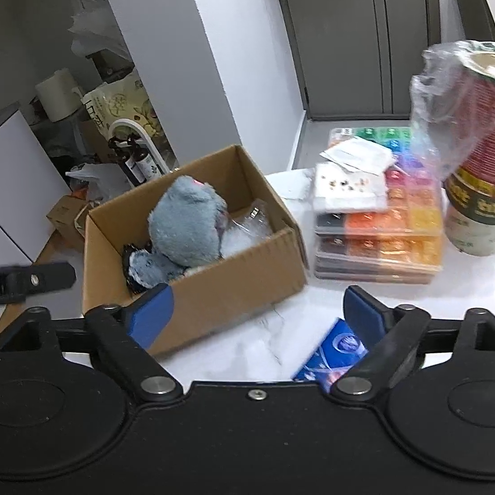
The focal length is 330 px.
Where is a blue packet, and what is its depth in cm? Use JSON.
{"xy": [340, 350], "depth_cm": 26.2}
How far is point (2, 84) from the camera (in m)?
1.556
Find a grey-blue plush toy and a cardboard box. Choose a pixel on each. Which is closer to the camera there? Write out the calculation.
Grey-blue plush toy: pixel (186, 223), depth ≈ 33.5 cm
Cardboard box: pixel (266, 273), depth ≈ 28.8 cm
Depths: 28.8 < 33.5
Closer: cardboard box
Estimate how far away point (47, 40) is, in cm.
162.2
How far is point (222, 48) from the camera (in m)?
0.851
